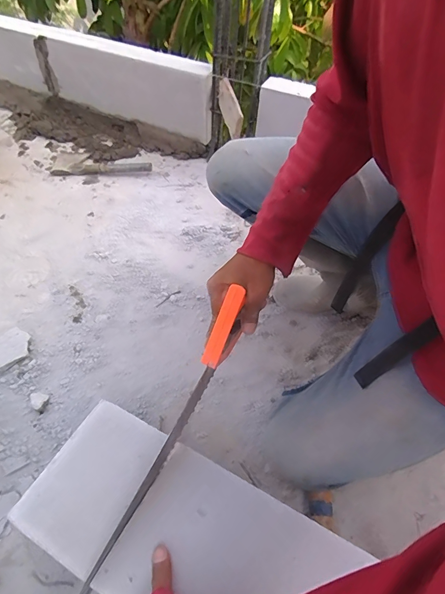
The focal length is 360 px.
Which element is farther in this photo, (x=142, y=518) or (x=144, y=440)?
(x=144, y=440)

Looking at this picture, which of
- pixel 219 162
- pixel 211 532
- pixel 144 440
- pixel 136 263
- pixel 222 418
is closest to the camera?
pixel 211 532

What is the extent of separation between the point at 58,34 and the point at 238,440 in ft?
4.016

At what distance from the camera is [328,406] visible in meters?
0.533

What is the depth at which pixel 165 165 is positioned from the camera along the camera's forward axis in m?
1.134

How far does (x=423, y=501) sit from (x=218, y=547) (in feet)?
1.250

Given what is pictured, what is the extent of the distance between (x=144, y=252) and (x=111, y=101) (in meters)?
0.589

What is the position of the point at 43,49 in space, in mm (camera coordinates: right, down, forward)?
(-556, -765, 1116)

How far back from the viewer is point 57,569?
0.541 meters

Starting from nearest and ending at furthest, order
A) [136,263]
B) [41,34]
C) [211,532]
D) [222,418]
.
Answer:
[211,532] < [222,418] < [136,263] < [41,34]

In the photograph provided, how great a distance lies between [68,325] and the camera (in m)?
0.799

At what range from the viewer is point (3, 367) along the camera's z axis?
715 millimetres

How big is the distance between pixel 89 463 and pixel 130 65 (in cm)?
105.6

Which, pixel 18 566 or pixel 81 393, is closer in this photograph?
pixel 18 566

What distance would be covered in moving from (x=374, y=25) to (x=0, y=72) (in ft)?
4.701

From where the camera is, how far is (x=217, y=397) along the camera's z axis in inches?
28.22

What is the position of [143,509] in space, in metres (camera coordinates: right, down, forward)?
(-0.107, 0.289, 0.470)

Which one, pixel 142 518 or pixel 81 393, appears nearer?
pixel 142 518

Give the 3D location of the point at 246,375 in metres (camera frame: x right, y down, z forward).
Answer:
(0.050, 0.167, 0.749)

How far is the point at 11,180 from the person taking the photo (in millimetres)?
1057

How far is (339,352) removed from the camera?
76.7 centimetres

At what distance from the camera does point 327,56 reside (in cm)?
201.9

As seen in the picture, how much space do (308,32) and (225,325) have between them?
2014 mm
